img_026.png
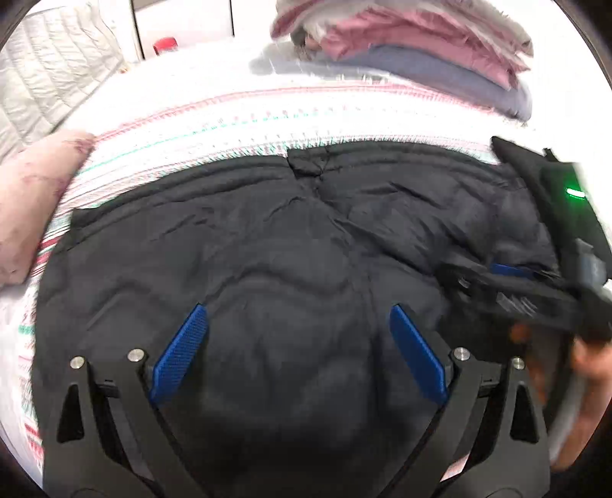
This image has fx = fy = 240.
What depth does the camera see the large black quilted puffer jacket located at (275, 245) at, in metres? 0.193 m.
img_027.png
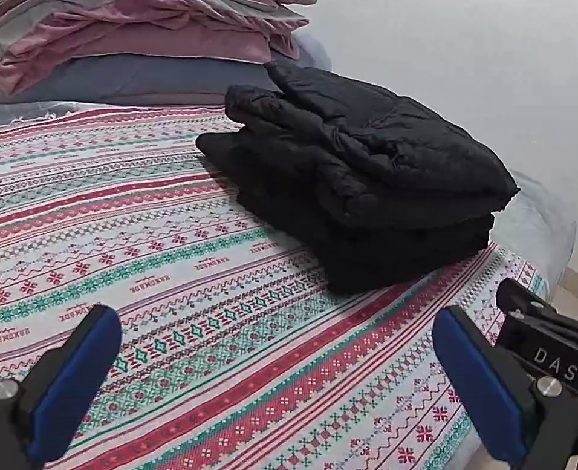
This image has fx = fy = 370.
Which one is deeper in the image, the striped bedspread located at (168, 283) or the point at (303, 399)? The striped bedspread located at (168, 283).
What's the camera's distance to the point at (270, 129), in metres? 0.377 m.
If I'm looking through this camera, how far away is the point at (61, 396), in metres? 0.072 m.
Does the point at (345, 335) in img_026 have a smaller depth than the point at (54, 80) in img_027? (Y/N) Y.
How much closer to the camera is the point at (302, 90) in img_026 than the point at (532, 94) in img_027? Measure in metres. 0.831 m.
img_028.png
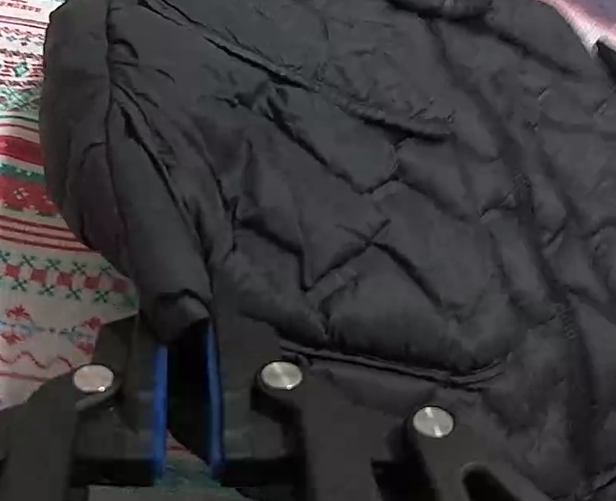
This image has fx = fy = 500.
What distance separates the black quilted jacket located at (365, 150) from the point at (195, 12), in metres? 0.113 m.
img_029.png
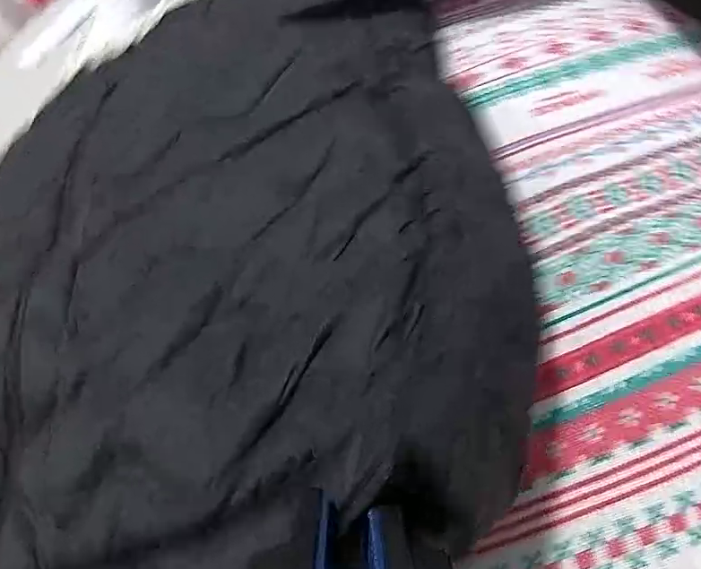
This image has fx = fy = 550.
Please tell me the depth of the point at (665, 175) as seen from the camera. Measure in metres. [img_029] 0.190 m.
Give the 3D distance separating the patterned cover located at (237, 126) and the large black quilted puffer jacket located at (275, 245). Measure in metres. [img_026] 0.246 m.
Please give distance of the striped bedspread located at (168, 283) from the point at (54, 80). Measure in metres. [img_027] 0.528 m.
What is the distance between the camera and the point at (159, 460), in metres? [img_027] 0.197 m.
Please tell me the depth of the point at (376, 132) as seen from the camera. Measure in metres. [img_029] 0.258 m.
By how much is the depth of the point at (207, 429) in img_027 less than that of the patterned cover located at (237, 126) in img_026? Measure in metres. 0.105 m.
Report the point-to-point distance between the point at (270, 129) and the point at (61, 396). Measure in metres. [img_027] 0.341 m.
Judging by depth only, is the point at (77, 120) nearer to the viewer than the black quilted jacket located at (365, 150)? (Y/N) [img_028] Y.
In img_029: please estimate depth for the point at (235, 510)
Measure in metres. 0.185 m.
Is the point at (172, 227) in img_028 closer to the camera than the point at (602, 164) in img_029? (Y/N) Y.
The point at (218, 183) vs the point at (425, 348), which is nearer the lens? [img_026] The point at (425, 348).
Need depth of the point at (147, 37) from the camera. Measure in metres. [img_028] 0.199 m.
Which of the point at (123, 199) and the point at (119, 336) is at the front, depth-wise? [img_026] The point at (119, 336).
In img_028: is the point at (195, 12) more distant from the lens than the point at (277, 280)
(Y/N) Y.
